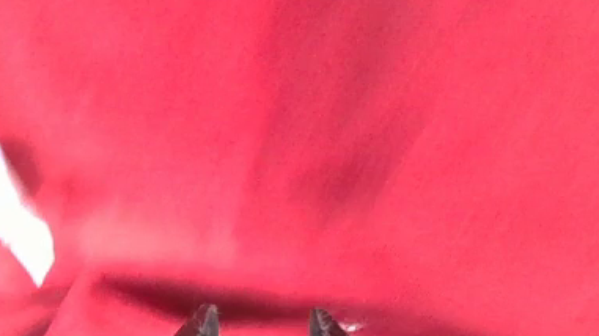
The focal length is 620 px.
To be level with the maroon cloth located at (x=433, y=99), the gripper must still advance 2 cm.
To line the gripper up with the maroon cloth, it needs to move 3 cm right.
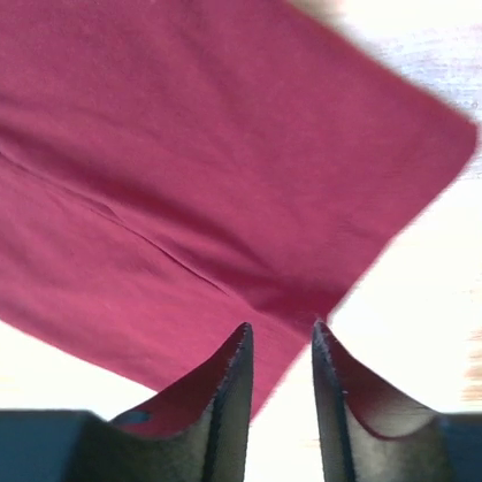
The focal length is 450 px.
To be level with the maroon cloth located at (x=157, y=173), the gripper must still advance 10 cm.
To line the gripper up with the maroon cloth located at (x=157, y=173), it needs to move 6 cm left.
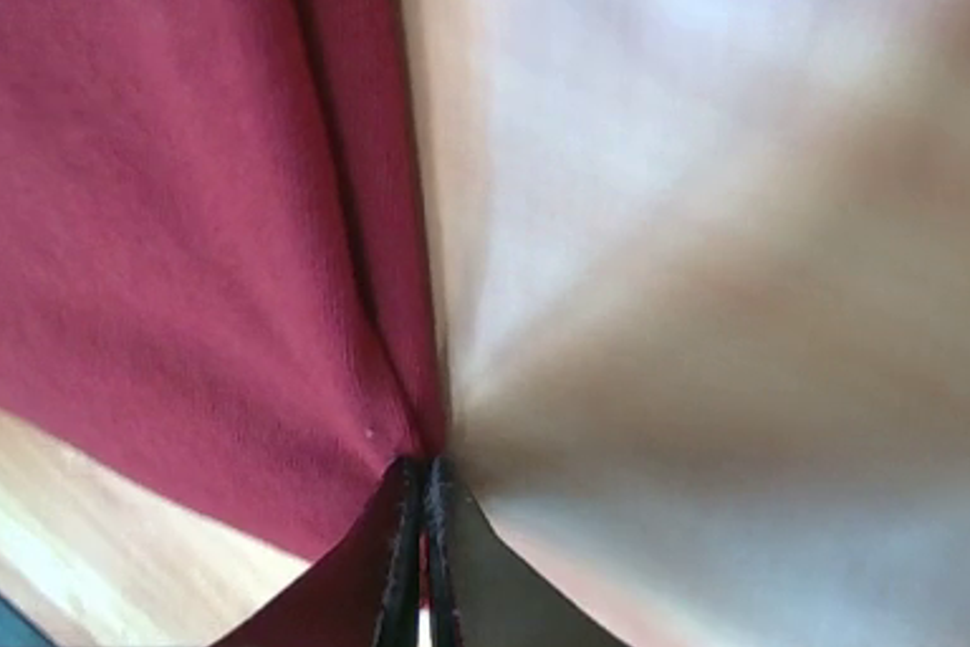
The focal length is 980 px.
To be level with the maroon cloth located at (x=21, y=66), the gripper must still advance 5 cm.
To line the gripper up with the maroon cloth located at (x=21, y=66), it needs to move 6 cm left.
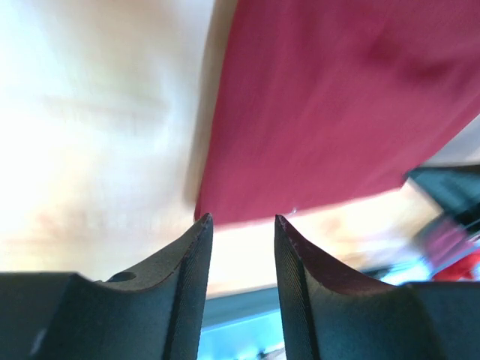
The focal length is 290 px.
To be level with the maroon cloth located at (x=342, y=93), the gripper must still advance 9 cm.
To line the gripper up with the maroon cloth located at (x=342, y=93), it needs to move 7 cm right.
